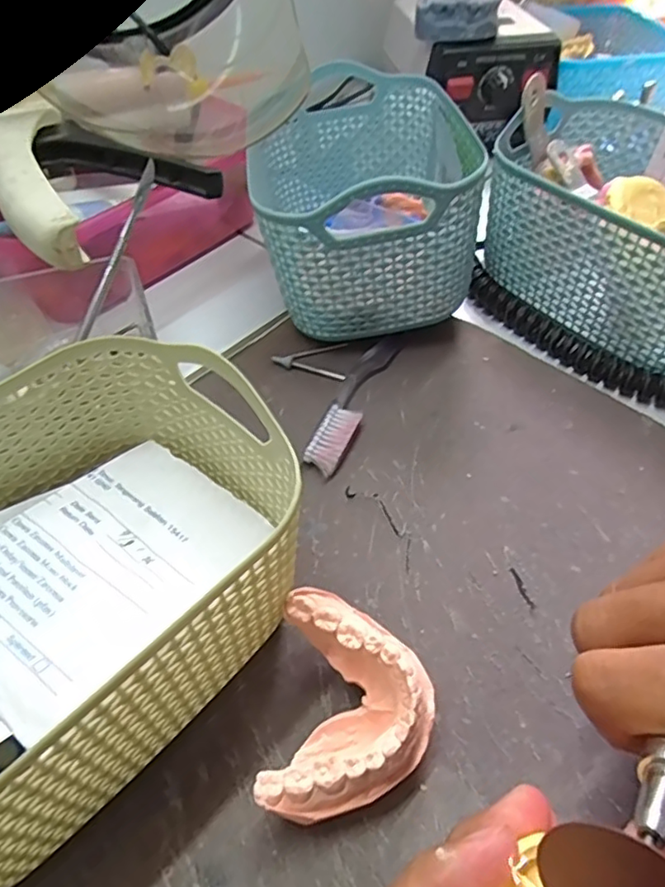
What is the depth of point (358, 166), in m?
0.304
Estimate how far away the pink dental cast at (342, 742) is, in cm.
20.4
